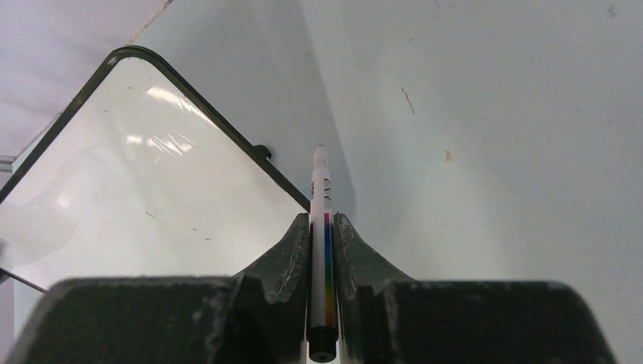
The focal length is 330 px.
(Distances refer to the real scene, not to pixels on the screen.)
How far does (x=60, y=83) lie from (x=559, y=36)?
2.374ft

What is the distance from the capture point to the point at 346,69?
30.3 cm

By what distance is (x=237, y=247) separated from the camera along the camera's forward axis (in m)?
0.264

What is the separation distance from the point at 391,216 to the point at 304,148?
109mm

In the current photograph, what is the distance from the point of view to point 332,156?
302 mm

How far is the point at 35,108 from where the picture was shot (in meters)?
0.610

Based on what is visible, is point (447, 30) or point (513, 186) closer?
point (513, 186)

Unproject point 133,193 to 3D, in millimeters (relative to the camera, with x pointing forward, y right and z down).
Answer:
(240, -142, 8)

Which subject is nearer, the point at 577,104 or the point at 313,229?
the point at 313,229

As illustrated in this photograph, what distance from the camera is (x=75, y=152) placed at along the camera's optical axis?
0.224m

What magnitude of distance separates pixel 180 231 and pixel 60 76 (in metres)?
0.506

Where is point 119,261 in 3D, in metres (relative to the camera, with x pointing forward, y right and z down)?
(0.275, -0.174, 0.066)

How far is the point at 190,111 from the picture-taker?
0.206 meters

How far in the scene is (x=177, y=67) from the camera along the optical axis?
44.3 cm

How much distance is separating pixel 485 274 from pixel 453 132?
0.352 feet

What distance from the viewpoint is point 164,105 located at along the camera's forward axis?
20.4 cm

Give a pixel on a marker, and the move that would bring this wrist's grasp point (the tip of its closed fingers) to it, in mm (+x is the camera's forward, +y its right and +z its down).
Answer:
(321, 189), offset (2, -1, -14)

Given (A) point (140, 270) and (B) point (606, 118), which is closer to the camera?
(B) point (606, 118)
